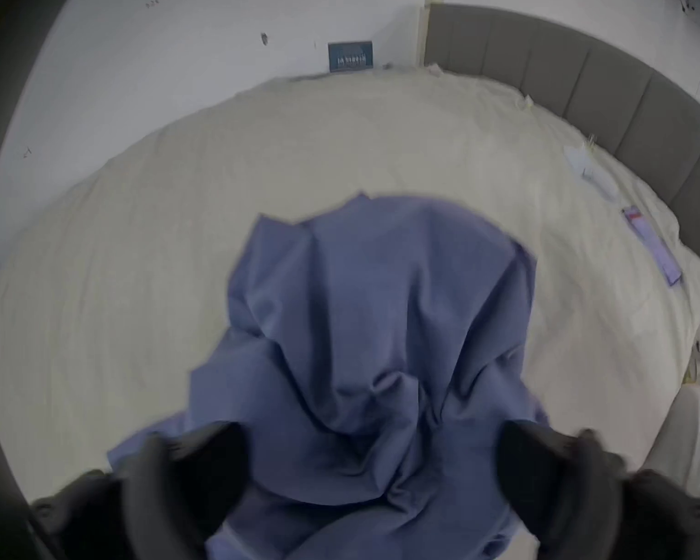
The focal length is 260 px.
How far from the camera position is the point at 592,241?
0.794 feet

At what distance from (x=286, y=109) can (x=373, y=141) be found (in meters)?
0.255

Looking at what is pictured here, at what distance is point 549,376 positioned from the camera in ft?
0.537

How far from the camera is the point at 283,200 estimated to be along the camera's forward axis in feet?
0.904

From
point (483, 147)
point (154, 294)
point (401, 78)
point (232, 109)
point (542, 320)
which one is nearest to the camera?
point (542, 320)

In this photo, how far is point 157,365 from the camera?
17.6cm

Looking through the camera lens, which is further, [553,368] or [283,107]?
[283,107]

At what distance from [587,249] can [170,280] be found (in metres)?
0.479

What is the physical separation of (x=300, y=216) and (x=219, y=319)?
128mm

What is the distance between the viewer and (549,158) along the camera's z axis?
33.8cm

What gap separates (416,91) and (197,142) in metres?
0.489

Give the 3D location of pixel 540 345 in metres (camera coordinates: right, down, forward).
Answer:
(0.163, 0.054, 0.179)

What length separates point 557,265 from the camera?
22.3 centimetres

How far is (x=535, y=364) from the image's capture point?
0.558 ft

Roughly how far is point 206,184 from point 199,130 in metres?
0.307

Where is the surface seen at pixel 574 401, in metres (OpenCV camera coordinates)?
(0.192, 0.102, 0.149)

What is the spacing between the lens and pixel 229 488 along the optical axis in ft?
0.213

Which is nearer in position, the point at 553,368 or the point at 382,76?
the point at 553,368

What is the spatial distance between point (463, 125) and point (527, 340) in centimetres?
39.0

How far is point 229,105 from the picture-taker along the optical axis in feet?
1.890

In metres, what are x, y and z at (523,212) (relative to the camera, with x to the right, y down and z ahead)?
(0.209, -0.087, 0.264)

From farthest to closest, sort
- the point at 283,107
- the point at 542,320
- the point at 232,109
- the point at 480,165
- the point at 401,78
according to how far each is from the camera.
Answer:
the point at 401,78 > the point at 232,109 > the point at 283,107 > the point at 480,165 > the point at 542,320

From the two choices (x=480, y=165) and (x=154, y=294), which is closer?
(x=154, y=294)
